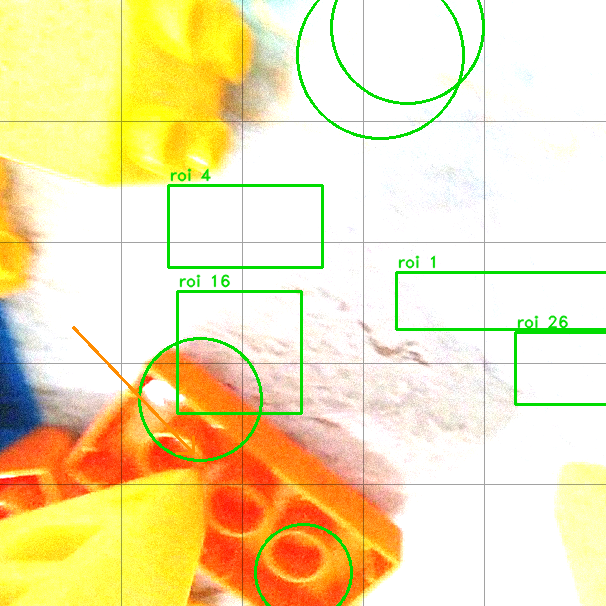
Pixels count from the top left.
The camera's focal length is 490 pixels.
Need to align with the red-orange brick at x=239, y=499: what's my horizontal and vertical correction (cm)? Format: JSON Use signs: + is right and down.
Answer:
{"right_cm": -2.9, "down_cm": 0.8}
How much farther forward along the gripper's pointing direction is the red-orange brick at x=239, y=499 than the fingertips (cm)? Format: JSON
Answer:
{"estimate_cm": 0.6}
